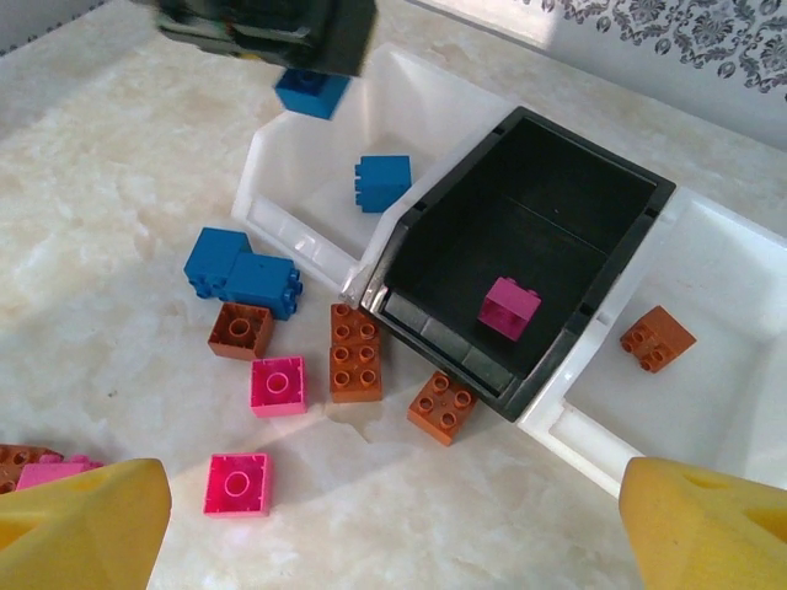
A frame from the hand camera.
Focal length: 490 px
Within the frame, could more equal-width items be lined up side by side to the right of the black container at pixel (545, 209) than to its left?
No.
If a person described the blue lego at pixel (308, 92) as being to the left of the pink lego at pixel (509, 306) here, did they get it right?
Yes.
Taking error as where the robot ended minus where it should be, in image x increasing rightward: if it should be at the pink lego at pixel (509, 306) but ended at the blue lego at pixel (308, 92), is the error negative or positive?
Negative.
